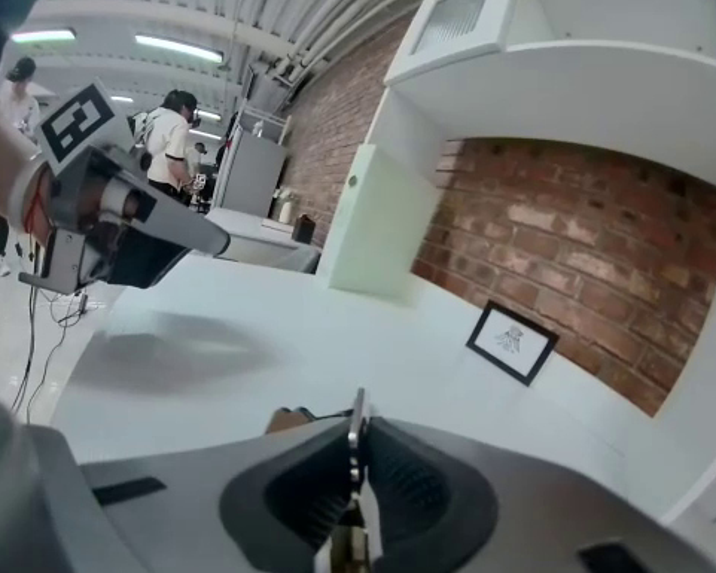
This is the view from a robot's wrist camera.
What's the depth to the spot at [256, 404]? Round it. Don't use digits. Sixteen centimetres.
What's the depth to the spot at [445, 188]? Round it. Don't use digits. Sixty-six centimetres.
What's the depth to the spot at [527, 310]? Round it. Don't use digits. Forty-three centimetres.
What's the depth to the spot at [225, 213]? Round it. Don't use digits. One hundred fifty-two centimetres.
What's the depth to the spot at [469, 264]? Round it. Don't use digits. Fifty-seven centimetres.
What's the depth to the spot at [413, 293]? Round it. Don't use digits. Sixty-one centimetres.
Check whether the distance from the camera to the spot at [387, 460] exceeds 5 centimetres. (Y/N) Y.
